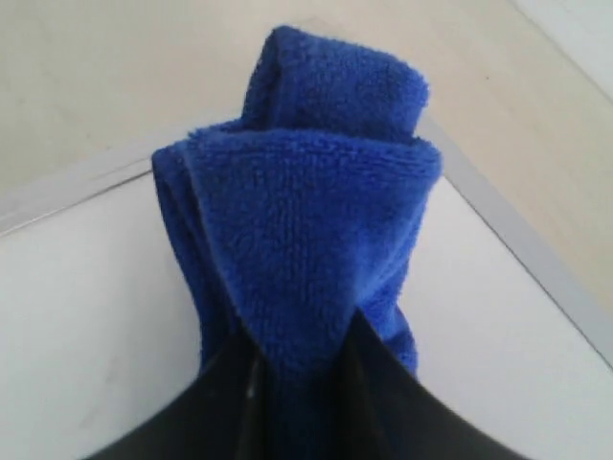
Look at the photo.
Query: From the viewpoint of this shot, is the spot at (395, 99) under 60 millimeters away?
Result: No.
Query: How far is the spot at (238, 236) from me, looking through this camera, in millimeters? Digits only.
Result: 87
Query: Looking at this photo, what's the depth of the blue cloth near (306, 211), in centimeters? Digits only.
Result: 8.7
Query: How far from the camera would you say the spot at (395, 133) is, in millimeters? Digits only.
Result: 103
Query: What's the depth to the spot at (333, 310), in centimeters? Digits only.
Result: 8.8
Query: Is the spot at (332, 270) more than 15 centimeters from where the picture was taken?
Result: No.
